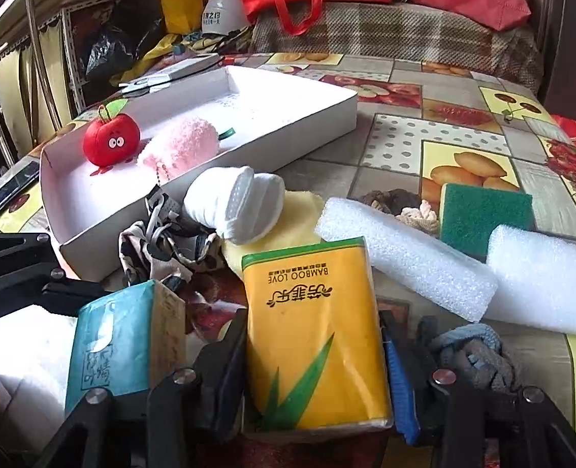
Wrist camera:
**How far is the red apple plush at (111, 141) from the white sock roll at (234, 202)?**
The estimated distance from the white sock roll at (234, 202) to the red apple plush at (111, 141) is 23.0 centimetres.

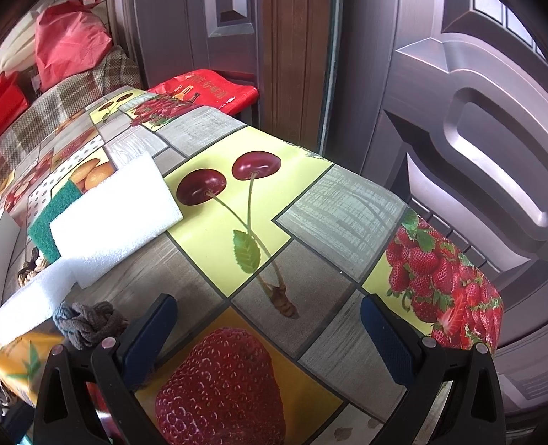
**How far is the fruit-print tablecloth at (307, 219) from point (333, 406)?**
The estimated distance from point (333, 406) to the fruit-print tablecloth at (307, 219) is 11.1 centimetres.

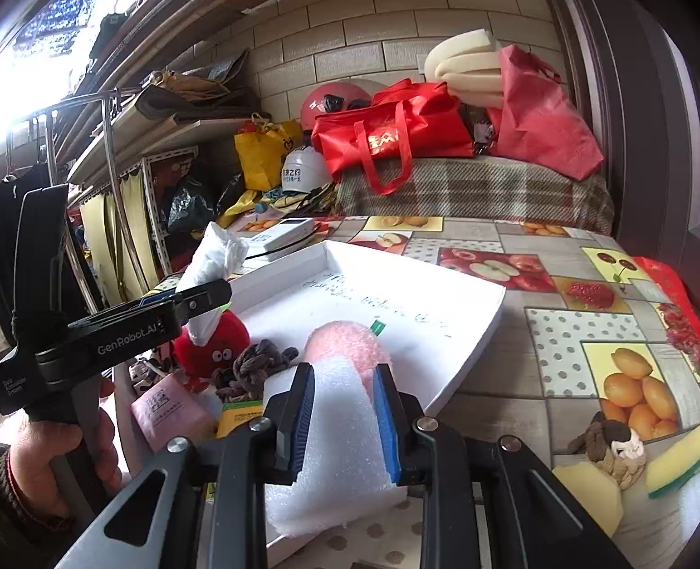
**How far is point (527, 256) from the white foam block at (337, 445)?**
The estimated distance from the white foam block at (337, 445) to point (527, 256) is 39.6 centimetres.

